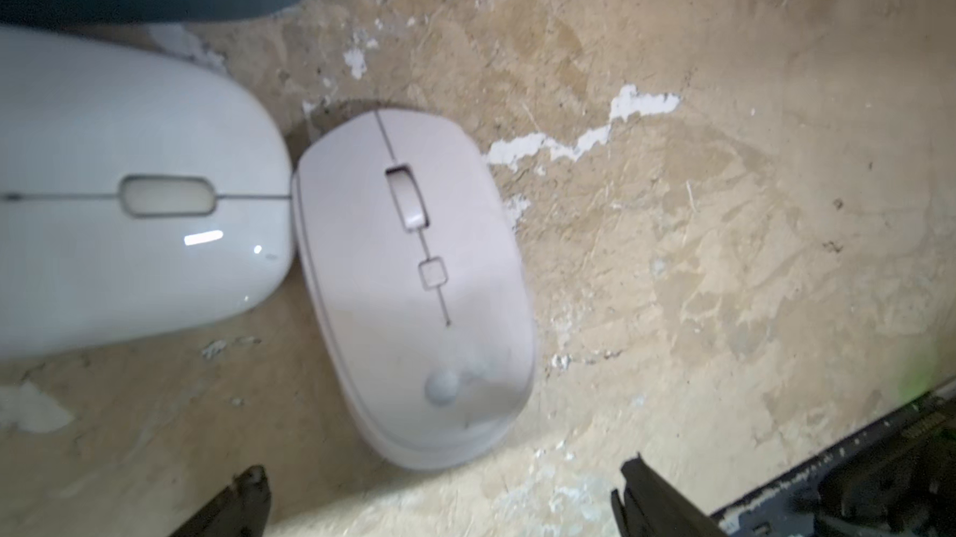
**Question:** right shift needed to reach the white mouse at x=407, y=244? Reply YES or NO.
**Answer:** NO

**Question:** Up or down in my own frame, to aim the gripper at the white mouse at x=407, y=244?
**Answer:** Move up.

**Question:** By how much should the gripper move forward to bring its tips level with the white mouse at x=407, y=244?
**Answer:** About 2.1 centimeters, forward only.

